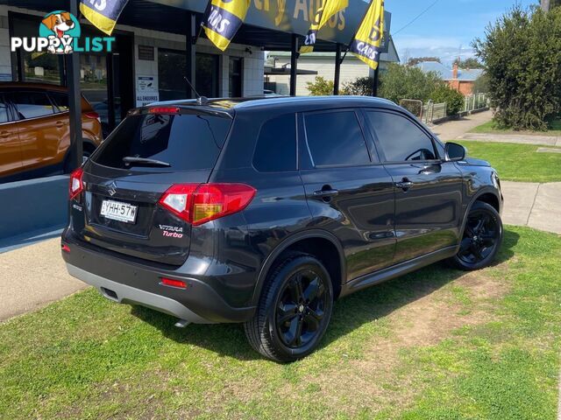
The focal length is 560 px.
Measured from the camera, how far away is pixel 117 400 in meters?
3.29

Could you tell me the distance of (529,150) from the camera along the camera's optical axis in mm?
17125

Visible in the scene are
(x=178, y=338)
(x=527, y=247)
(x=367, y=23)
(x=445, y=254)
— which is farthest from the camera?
(x=367, y=23)

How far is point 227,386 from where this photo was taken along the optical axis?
346 cm

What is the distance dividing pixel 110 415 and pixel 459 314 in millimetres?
2889

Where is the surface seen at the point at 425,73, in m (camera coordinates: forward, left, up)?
(29.78, -7.75, 7.32)

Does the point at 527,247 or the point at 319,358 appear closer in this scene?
the point at 319,358

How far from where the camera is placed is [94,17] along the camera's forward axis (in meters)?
6.54

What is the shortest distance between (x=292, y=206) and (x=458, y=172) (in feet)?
7.66

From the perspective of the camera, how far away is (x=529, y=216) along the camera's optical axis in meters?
8.34

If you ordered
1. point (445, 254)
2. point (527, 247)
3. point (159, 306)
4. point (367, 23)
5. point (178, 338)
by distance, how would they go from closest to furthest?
point (159, 306)
point (178, 338)
point (445, 254)
point (527, 247)
point (367, 23)

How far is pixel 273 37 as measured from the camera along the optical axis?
1373 centimetres

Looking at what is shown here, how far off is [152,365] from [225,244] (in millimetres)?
1090

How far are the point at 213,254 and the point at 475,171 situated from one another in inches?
132

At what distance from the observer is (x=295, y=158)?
3.78 metres

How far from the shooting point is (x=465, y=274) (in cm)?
570

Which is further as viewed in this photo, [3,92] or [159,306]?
[3,92]

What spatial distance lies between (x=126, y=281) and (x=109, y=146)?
1.08 metres

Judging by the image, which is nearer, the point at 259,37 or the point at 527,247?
the point at 527,247

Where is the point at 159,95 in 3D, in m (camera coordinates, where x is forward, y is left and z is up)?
(14.13, 3.05, 2.90)

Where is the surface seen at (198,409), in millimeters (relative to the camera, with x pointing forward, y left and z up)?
(3207, 471, -1152)

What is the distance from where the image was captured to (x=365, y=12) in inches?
493

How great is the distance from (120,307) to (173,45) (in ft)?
35.6
